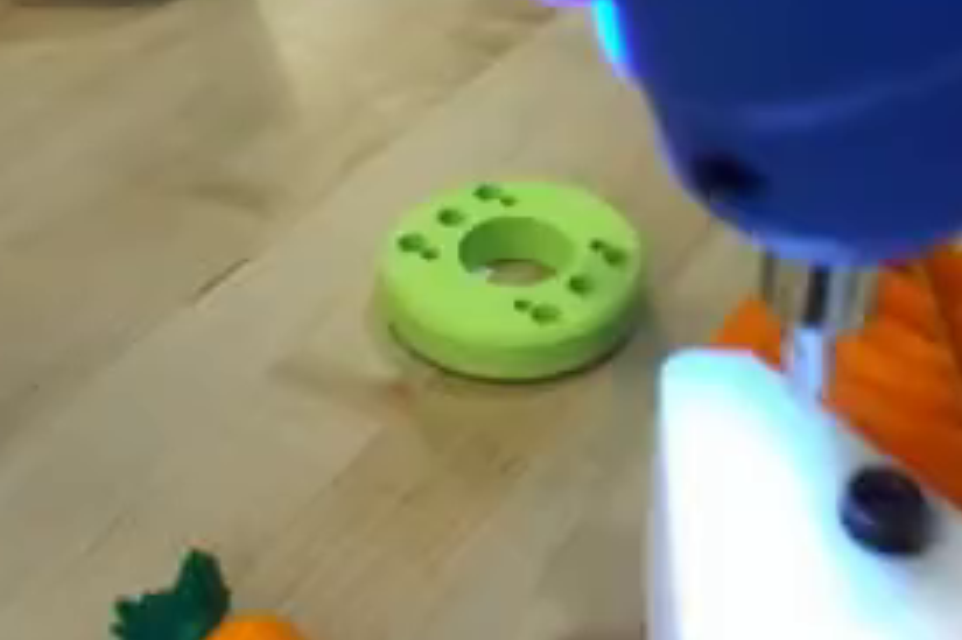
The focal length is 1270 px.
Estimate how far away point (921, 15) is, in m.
0.078
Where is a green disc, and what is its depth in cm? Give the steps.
Location: (508, 257)
Edges: (379, 281), (641, 281)
Size in pixels = 641 − 379 = 262 px
Actual size ≈ 8.5 cm
Depth = focal length × actual size / size in pixels = 1270 × 8.5 / 262 = 41.2 cm
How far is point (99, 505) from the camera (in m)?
0.357
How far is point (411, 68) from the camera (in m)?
0.559
